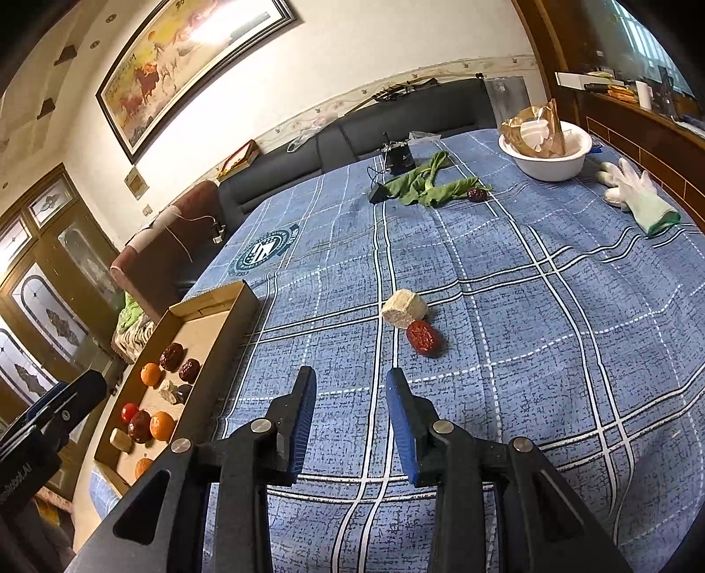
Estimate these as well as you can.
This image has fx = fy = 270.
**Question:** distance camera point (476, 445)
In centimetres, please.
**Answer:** Close to 6.7 cm.

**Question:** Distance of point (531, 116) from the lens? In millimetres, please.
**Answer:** Roughly 235 mm from the viewpoint.

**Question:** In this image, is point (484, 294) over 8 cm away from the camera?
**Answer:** Yes

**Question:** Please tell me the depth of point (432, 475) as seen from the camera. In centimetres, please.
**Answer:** I'd estimate 6.2 cm.

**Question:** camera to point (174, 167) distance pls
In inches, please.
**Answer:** Around 66.0 in.

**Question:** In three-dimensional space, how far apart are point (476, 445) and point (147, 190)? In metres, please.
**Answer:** approx 2.878 m

